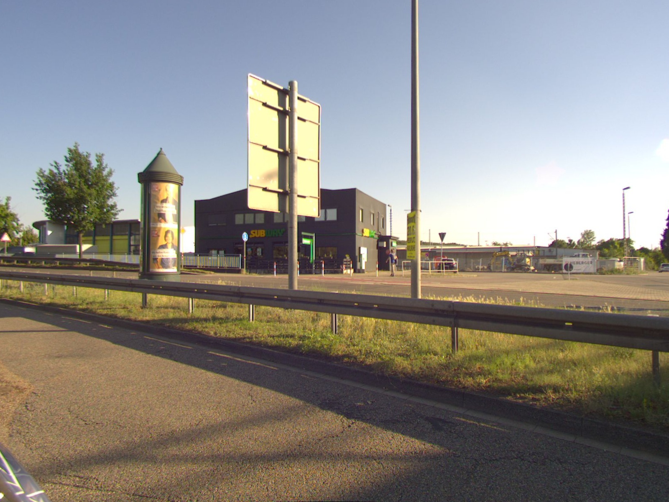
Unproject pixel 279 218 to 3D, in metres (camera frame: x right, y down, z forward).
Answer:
(-5.28, -3.00, 39.97)

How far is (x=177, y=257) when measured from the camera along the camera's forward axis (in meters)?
16.7

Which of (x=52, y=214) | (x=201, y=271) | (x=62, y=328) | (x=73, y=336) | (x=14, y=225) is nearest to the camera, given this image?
(x=73, y=336)

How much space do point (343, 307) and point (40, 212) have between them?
124 ft

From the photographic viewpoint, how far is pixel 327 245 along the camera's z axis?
37750mm

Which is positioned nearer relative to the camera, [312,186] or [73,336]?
[73,336]

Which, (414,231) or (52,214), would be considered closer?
(414,231)

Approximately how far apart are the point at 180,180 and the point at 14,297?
22.2 feet

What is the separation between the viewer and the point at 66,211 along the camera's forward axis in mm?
34348

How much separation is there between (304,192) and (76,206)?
31225mm

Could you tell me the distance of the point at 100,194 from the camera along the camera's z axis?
3588cm

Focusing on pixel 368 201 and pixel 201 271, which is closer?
pixel 201 271

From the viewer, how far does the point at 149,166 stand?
1629 cm

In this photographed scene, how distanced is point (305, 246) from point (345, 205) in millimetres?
5338

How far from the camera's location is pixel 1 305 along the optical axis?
12507 mm

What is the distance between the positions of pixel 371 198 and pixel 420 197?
3353 centimetres

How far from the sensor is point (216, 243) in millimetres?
42493

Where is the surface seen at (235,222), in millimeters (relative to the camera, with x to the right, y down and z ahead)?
(-9991, -2778, 41894)

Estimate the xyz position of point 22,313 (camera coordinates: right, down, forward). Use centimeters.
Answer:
(-821, 159, 1093)

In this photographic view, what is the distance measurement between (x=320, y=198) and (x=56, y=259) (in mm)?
39874

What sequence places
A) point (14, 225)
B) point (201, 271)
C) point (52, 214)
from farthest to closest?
1. point (14, 225)
2. point (52, 214)
3. point (201, 271)

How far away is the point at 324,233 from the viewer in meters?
38.0

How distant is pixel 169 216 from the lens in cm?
1629
